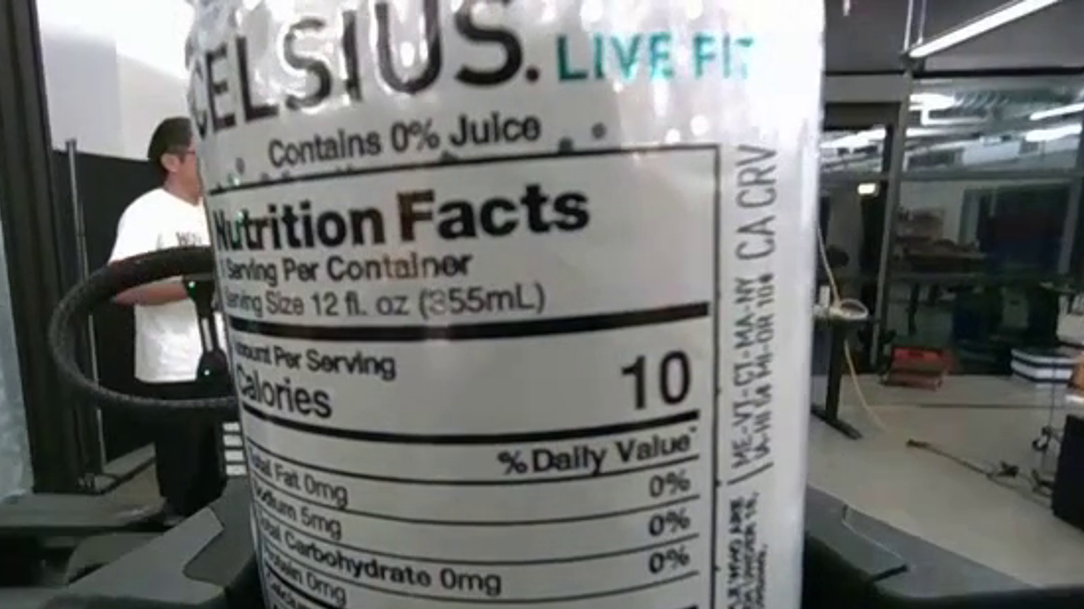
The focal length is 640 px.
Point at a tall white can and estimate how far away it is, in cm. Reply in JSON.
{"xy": [509, 170], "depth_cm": 4.5}
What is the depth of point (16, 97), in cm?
52.6
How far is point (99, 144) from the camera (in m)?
3.280
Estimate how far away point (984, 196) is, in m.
4.633
